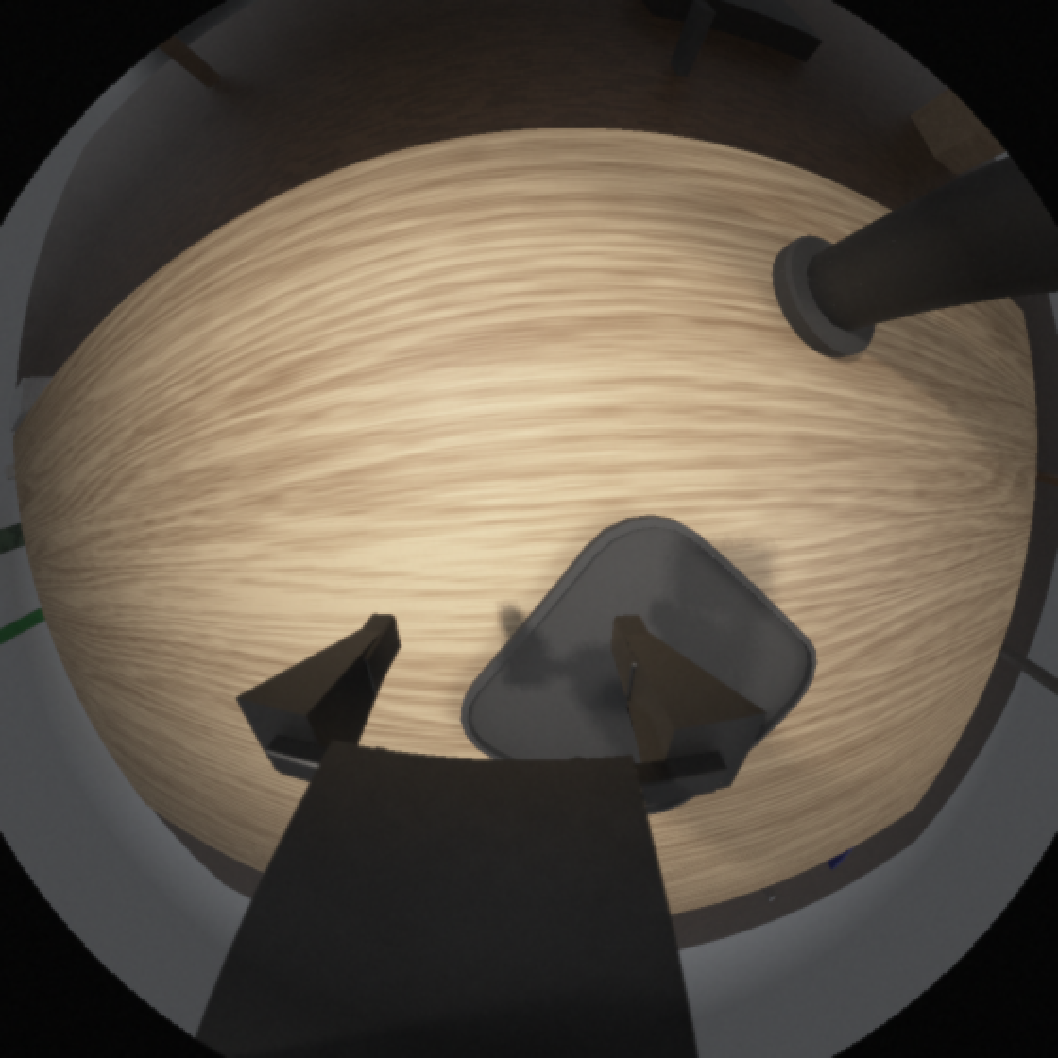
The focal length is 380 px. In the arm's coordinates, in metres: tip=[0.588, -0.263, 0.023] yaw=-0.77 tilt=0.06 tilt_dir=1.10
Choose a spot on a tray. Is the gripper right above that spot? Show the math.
Tray: at (571, 660)
Spot straight below the gripper: (521, 542)
Gap right in the image: about 0.033 m
Gap up in the image: about -0.080 m
Image right, in the arm's axes = (cos(yaw), sin(yaw)) = (cos(-0.77), sin(-0.77)) = (0.718, -0.696)
Image up, in the arm's axes = (-sin(yaw), cos(yaw)) = (0.696, 0.718)
Move = gap right * image right + gap up * image up = 0.033 * (0.718, -0.696) + (-0.080) * (0.696, 0.718) = (-0.032, -0.080) m
Target = tip + move = (0.588, -0.263) + (-0.032, -0.080) = (0.556, -0.343) m
Distance to move = sqrt((-0.032)^2 + (-0.080)^2) = 0.086 m
Lined up (within 0.02 m)? 0.086 >= 0.02, so no
